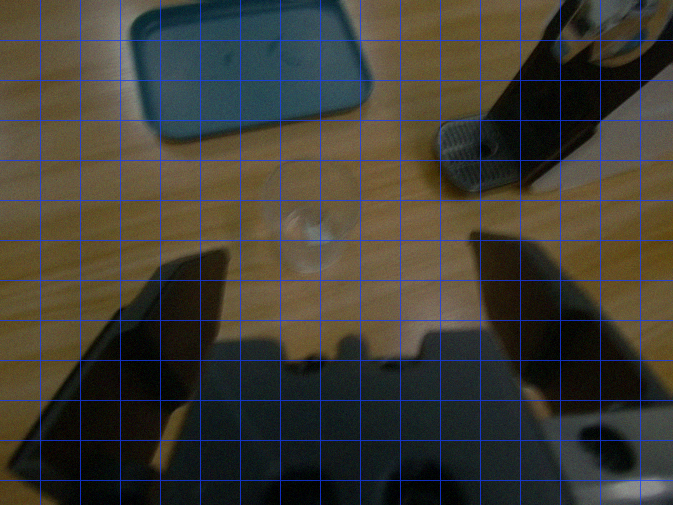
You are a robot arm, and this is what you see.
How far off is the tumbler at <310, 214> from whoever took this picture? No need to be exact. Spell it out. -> three hundred nine millimetres
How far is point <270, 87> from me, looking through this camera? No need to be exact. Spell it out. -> three hundred thirty-seven millimetres
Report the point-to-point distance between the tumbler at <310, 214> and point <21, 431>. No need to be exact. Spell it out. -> two hundred ninety-eight millimetres
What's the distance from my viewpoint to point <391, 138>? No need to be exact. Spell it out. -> three hundred forty-two millimetres
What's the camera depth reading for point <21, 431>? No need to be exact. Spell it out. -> two hundred thirty-six millimetres
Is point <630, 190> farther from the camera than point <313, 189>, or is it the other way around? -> point <630, 190>
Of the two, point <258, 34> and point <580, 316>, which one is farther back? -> point <258, 34>
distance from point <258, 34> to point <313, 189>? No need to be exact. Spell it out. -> two hundred two millimetres
